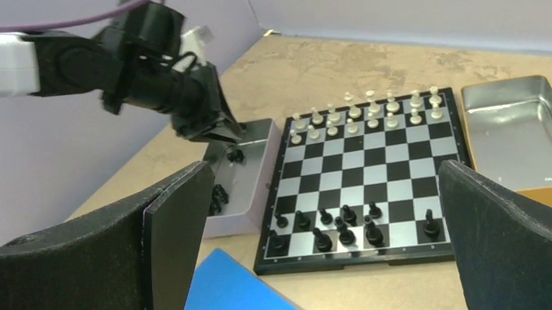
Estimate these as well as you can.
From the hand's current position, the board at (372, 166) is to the right.
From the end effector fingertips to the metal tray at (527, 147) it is 43.7 cm.
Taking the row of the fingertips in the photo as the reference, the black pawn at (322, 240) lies below it.
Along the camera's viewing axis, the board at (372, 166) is 53.7 cm out.
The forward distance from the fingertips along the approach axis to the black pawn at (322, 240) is 10.6 cm.
